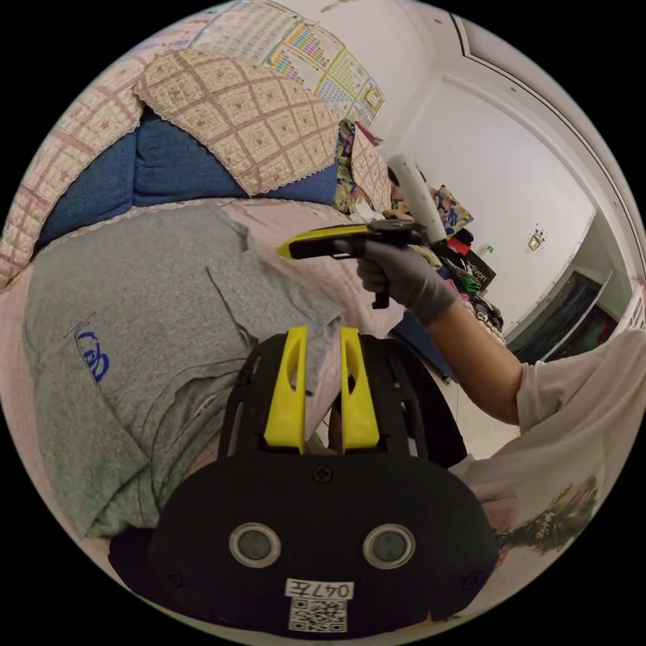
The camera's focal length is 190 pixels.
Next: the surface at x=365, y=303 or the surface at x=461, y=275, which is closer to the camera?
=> surface at x=365, y=303
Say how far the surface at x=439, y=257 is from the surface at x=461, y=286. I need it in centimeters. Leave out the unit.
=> 30
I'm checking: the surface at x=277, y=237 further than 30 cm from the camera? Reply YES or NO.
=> YES.
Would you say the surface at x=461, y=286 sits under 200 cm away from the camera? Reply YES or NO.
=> YES.
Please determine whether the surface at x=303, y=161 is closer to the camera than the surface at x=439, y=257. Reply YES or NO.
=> YES.
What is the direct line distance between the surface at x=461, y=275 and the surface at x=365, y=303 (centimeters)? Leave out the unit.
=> 127
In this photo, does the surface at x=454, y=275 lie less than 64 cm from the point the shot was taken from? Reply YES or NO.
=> NO.
